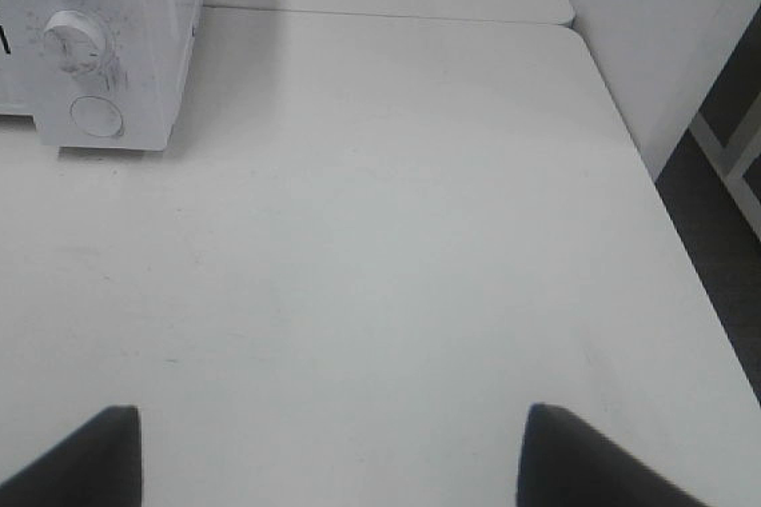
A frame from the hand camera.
1. In the real world, how wide is the round door button near (98, 118)? Report lengths in mm. A rough figure will do. Leave out the unit.
36
2. Report the point-to-point distance between the round door button near (98, 118) and the microwave near (88, 59). Report lengths in mm. A rough figure will do. Leave out the unit.
61
3. the depth at the microwave? Report lengths in mm. A rough figure will do. Leave out the unit.
428
